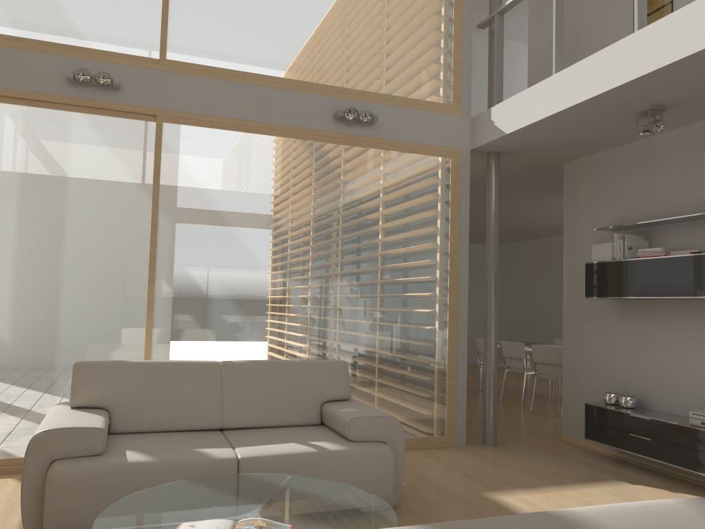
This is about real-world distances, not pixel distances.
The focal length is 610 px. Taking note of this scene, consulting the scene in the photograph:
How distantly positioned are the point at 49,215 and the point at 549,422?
5386 millimetres

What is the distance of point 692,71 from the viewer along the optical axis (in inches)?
146

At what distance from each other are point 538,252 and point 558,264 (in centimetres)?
65

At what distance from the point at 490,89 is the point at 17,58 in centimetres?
395

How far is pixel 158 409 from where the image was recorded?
372 centimetres

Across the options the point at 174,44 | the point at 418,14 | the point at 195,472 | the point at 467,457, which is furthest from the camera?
the point at 418,14

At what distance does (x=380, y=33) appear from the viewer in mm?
5406

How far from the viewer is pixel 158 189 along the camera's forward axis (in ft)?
15.3

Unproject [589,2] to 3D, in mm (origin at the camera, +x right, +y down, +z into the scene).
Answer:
(2273, -2511, 5852)

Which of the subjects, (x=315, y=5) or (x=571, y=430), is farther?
(x=571, y=430)

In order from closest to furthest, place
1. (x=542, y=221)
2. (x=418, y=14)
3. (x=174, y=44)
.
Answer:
(x=174, y=44), (x=418, y=14), (x=542, y=221)

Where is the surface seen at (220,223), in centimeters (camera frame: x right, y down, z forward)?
(-104, -32, 483)

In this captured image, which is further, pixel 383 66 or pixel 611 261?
pixel 383 66

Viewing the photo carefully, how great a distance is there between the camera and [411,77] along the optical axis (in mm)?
5490

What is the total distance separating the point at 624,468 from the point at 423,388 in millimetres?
1713

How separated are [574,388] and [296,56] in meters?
3.95

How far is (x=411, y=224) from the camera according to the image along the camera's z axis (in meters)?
5.41

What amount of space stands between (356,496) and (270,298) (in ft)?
7.91

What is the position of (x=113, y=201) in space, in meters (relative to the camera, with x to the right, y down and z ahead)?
(-1.80, -0.47, 4.58)

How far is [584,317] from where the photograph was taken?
570 centimetres

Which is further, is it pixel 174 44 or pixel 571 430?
pixel 571 430

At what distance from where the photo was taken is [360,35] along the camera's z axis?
5.34 meters

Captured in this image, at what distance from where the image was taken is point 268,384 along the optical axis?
4015 millimetres
